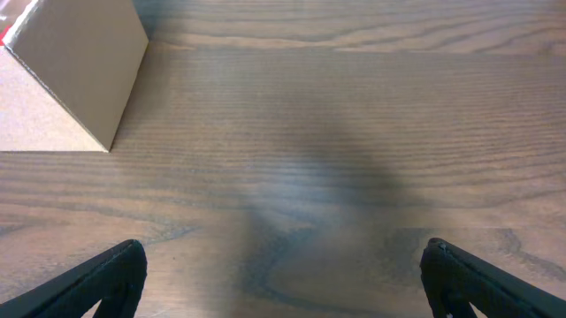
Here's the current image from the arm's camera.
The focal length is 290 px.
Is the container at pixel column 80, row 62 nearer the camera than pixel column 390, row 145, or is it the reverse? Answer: The container at pixel column 80, row 62.
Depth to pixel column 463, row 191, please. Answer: 20.9 cm.
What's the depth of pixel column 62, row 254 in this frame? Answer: 18.1 cm.
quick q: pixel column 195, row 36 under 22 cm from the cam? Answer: No.
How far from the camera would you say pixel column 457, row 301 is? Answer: 7.8 cm.
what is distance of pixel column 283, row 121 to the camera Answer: 23.8 cm.
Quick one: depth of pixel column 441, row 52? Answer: 28.6 cm.
